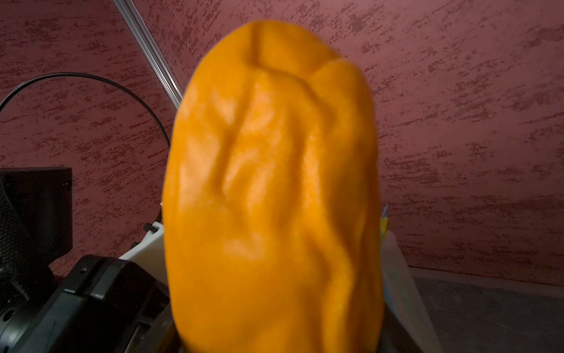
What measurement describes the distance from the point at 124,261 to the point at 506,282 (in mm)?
519

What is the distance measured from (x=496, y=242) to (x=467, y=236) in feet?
0.116

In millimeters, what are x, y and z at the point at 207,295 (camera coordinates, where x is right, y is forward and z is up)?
(-20, 66, -30)

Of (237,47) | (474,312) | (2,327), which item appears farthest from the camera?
(474,312)

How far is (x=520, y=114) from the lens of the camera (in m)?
0.284

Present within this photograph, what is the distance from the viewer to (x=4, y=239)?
0.134m

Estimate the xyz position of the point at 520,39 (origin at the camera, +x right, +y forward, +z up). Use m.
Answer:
(0.257, 0.250, 0.138)

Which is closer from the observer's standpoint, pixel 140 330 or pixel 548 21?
pixel 140 330

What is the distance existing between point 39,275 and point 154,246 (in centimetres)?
6.7

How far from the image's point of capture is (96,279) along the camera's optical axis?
120mm

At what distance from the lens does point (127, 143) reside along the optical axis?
61.1cm

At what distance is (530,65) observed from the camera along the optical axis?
257 millimetres

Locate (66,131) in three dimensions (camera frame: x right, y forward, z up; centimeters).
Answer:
(-50.2, 52.9, 9.9)

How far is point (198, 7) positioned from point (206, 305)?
58.8 centimetres

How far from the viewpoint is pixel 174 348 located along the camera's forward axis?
0.242 feet

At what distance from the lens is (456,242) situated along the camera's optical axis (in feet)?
1.386

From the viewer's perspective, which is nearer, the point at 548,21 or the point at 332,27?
the point at 548,21

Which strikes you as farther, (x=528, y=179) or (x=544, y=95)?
(x=528, y=179)

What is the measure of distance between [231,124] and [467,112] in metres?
0.367

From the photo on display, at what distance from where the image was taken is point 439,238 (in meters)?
0.437

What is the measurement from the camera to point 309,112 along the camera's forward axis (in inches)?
2.27

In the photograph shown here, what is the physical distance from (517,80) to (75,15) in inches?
34.98

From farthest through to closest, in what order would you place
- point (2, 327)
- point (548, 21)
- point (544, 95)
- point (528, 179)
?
point (528, 179)
point (544, 95)
point (548, 21)
point (2, 327)
